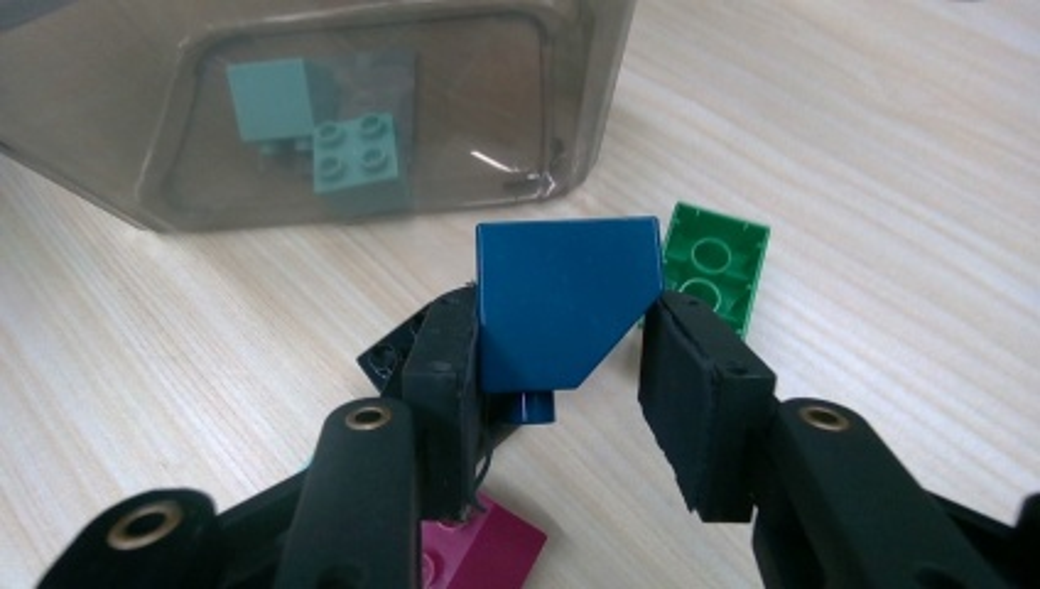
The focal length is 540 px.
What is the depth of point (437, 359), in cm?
7.7
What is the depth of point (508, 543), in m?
0.144
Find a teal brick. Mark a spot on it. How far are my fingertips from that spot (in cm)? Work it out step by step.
Where the fingertips would meet: at (561, 325), depth ≈ 11.2 cm
Teal brick: at (283, 89), depth ≈ 14.3 cm
Ahead = object depth − fingertip depth = 14.3 − 11.2 = 3.1 cm
Right of the fingertips ≈ -7.2 cm
Down from the fingertips ≈ -6.2 cm
Total distance = √(ahead² + right² + down²) = √(3.1² + (-7.2)² + (-6.2)²) = 10.0 cm
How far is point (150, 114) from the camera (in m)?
0.148
